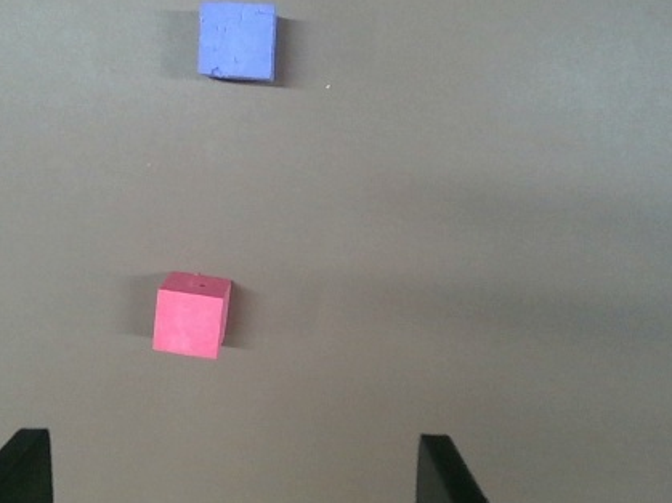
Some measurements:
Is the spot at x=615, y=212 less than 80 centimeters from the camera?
Yes.

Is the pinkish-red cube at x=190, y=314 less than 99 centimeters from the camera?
Yes.

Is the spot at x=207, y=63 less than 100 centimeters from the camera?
Yes.

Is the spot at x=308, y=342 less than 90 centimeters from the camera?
Yes.

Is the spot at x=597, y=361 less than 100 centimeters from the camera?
Yes.

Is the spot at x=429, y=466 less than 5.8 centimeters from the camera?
No.

